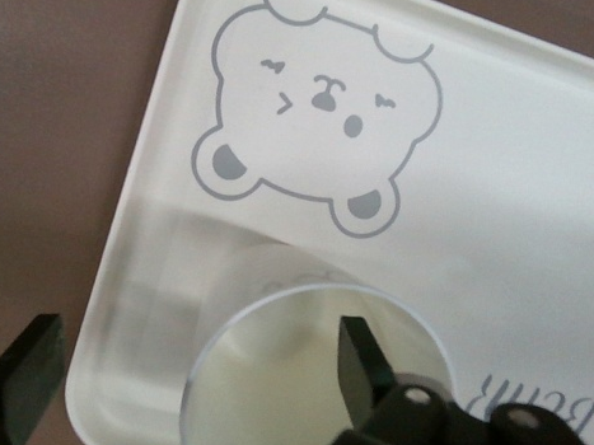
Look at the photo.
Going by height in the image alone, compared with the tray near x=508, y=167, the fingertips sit lower.
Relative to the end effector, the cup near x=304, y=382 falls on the right.
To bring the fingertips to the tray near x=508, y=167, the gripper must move 13 cm to the right, 5 cm up and 6 cm forward.
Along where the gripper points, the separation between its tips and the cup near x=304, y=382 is 3 cm.
